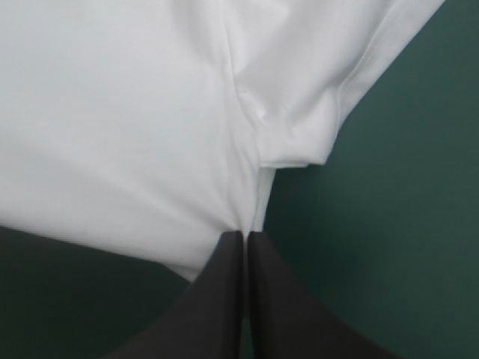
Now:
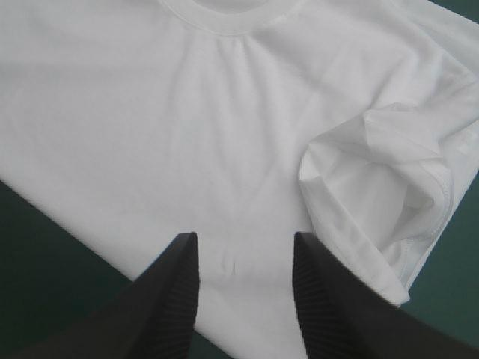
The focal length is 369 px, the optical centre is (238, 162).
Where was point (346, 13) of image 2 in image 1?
out of view
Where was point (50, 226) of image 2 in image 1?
out of view
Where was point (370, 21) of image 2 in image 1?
out of view
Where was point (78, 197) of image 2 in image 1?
out of view
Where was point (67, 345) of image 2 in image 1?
on the gripper
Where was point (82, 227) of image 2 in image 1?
out of view
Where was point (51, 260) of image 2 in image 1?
out of view
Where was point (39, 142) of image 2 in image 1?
out of view
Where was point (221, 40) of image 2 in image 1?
out of view
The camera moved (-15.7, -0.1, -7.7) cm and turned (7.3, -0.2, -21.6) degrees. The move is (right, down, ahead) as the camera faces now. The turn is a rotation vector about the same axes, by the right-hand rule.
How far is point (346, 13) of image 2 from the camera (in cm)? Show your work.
In image 1: out of view, so can't triangulate
Estimated depth ≈ 33.5 cm
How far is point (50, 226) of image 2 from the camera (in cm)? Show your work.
In image 1: out of view, so can't triangulate
Estimated depth ≈ 31.3 cm
